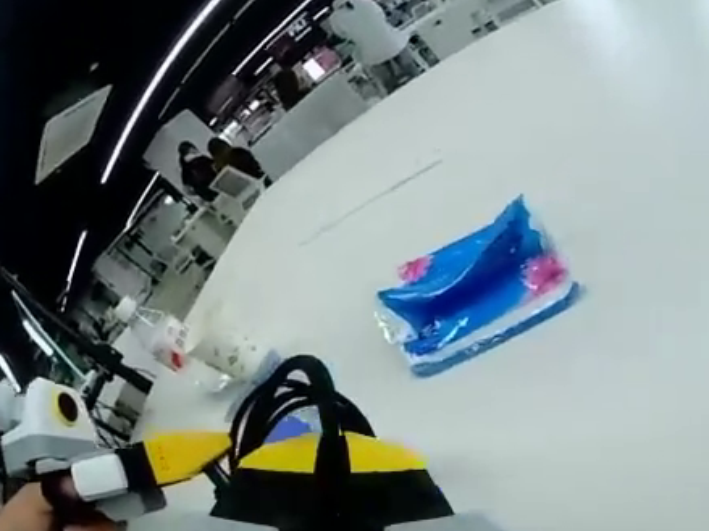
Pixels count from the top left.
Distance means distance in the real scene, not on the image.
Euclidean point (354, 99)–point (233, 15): 455 cm.
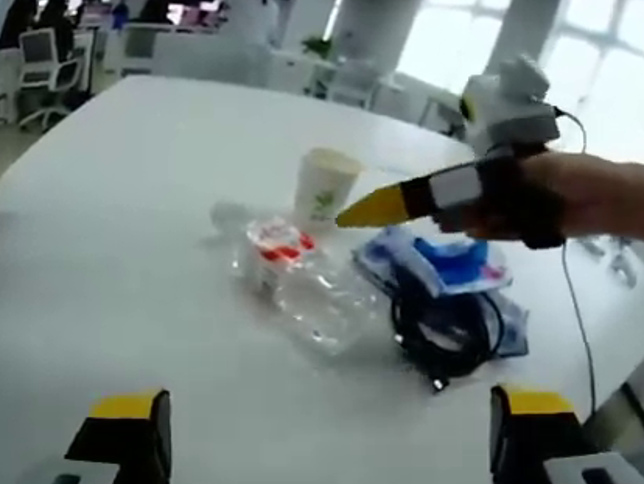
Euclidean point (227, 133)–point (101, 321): 46 cm.
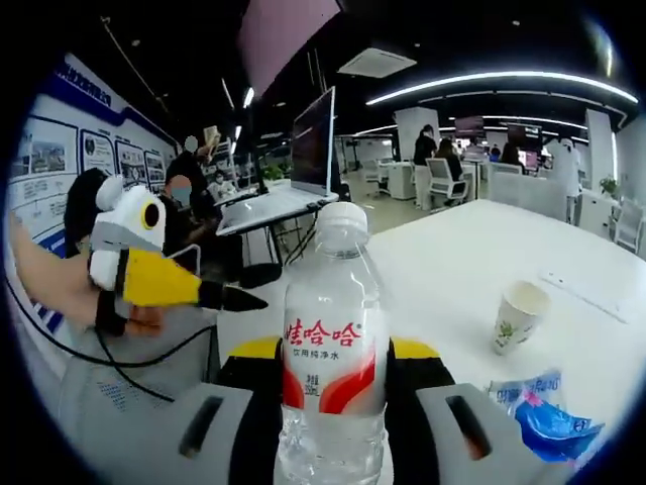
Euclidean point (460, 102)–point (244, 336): 565 cm.
